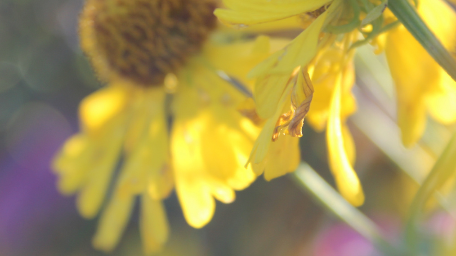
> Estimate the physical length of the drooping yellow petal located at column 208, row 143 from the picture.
It comes to about 2 cm.
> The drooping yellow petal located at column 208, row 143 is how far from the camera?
The camera is 10 cm from the drooping yellow petal located at column 208, row 143.
